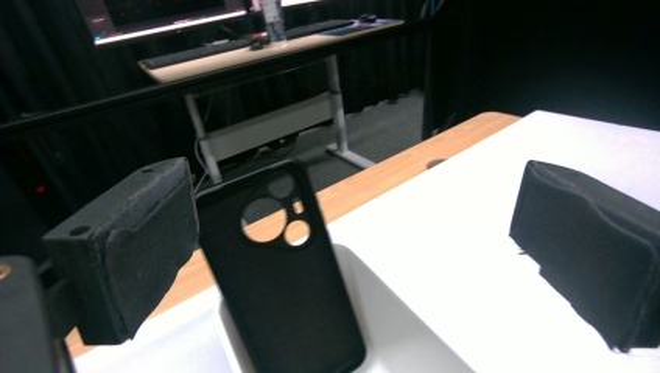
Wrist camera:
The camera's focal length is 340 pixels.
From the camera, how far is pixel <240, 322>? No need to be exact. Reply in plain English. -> Around 0.2 metres.
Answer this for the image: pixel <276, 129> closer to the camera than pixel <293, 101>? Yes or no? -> Yes
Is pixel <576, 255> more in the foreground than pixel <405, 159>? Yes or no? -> Yes
